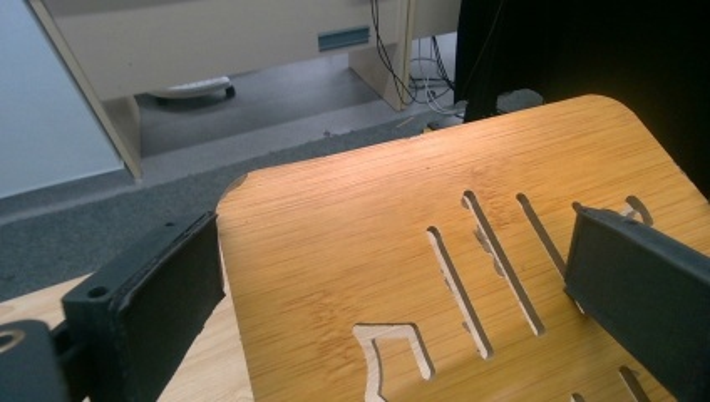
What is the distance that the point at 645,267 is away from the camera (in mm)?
64

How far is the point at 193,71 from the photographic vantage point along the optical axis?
4.133ft

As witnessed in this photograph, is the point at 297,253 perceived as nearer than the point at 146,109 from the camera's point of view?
Yes

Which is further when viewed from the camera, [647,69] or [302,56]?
[302,56]

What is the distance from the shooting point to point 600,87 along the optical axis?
115.0 cm

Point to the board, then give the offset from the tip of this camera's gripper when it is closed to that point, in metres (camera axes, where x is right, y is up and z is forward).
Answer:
[360, 233], offset (-0.008, 0.000, -0.026)

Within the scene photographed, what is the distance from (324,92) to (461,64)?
75.2cm

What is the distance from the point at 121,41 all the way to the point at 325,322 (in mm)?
1362

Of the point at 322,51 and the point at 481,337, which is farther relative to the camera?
the point at 322,51

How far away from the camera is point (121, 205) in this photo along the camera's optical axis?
129.2 centimetres

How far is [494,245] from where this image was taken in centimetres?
9.0

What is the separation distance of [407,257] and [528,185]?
0.040 m

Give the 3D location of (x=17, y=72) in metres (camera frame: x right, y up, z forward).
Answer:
(-0.971, 0.366, 1.035)

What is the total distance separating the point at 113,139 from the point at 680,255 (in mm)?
1527

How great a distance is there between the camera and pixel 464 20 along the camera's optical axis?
1.245 meters

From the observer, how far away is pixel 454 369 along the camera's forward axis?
0.077m

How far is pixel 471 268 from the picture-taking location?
0.087 m

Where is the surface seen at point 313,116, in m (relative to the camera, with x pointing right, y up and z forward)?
(-0.197, 0.394, 1.698)
